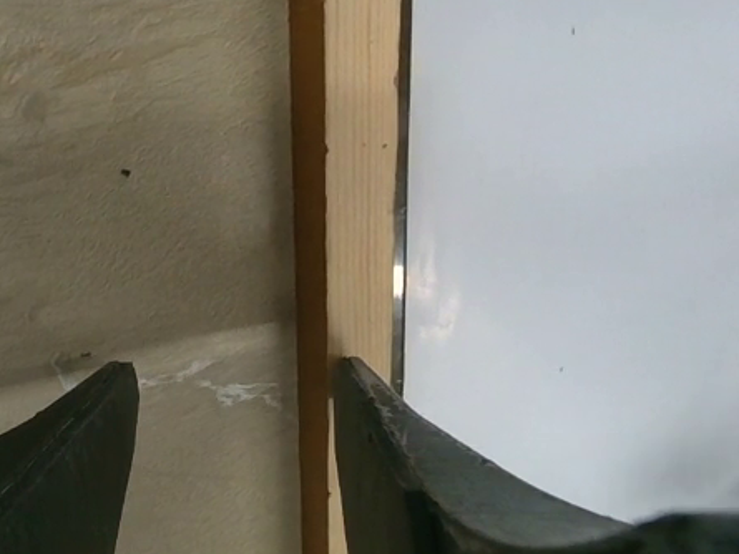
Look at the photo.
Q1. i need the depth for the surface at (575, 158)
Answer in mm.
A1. Roughly 180 mm.

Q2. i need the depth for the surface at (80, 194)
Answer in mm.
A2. Roughly 135 mm.

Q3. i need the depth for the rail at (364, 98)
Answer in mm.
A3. Roughly 131 mm.

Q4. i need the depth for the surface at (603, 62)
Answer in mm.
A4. Roughly 173 mm.

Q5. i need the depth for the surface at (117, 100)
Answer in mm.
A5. Roughly 131 mm.

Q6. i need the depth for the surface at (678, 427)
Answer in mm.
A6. Roughly 235 mm.

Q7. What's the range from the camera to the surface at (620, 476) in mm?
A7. Roughly 233 mm.

